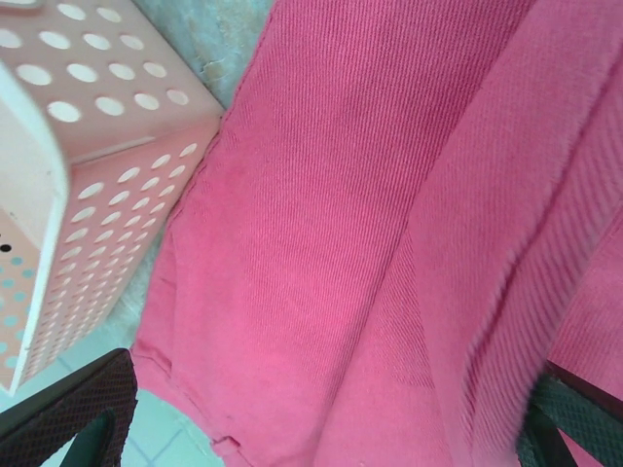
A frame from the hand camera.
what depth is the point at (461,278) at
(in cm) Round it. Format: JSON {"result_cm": 11}
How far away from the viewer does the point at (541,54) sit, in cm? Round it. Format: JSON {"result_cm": 9}
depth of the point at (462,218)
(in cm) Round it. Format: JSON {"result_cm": 11}
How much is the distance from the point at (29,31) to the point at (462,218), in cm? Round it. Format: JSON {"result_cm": 15}
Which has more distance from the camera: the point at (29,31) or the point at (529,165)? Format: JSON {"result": "point at (29,31)"}
